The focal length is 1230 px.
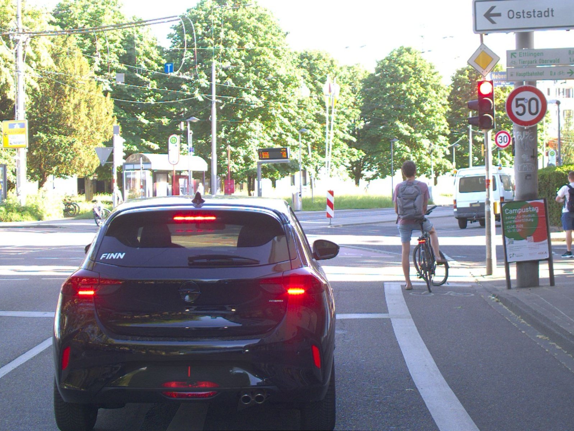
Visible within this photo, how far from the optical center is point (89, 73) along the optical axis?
62927mm

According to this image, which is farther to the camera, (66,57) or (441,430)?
(66,57)

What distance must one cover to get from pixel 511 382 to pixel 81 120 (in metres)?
54.5

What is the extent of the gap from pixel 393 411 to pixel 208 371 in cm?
197

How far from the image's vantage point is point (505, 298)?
16737 millimetres

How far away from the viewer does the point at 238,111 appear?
75850 millimetres

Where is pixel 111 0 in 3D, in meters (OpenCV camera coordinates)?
(-10.86, -13.20, 75.72)

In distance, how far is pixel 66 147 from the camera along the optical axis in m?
63.3

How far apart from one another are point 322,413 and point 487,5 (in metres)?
11.4

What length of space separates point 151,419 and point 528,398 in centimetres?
303

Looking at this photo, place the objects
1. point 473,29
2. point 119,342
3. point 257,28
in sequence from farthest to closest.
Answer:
point 257,28 → point 473,29 → point 119,342

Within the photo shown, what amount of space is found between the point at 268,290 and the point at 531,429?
6.99 ft

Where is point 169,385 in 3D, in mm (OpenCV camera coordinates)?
(-656, 944, 6885)

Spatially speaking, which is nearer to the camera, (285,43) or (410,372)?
(410,372)

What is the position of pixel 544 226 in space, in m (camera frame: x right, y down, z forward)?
(7.98, 0.35, 38.19)

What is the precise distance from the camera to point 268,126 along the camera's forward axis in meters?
75.5

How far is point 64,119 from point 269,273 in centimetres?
5795

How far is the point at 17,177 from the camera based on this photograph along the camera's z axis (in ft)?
184

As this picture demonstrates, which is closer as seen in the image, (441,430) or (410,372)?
(441,430)

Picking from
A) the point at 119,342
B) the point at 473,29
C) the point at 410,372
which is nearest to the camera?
the point at 119,342

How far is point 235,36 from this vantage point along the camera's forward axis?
74.0m

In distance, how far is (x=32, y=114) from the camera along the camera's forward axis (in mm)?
55512

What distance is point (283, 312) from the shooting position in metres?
6.91
